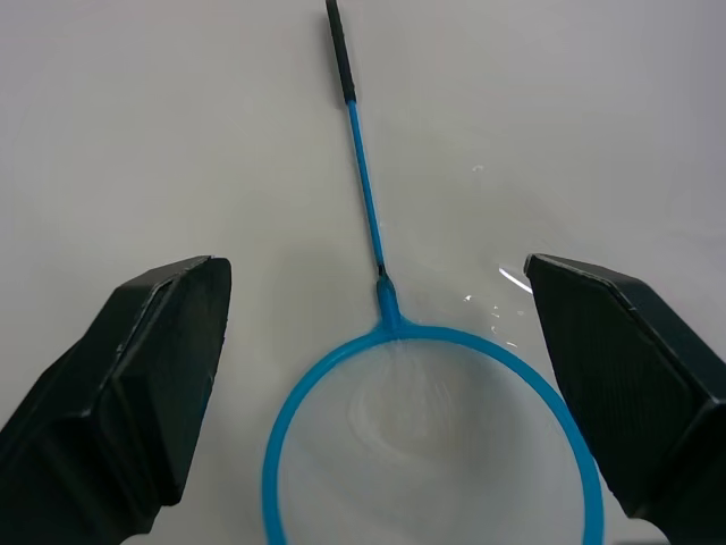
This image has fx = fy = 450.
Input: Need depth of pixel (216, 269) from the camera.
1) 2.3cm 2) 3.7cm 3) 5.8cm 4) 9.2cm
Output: 4
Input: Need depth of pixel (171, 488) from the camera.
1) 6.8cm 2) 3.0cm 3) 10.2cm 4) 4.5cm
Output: 1
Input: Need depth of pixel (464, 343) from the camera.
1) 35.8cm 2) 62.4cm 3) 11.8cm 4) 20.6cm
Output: 3
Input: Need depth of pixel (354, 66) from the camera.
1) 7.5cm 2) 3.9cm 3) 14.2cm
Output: 3
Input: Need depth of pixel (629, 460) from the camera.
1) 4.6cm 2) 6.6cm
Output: 2
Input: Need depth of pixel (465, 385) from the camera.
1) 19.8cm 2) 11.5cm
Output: 2
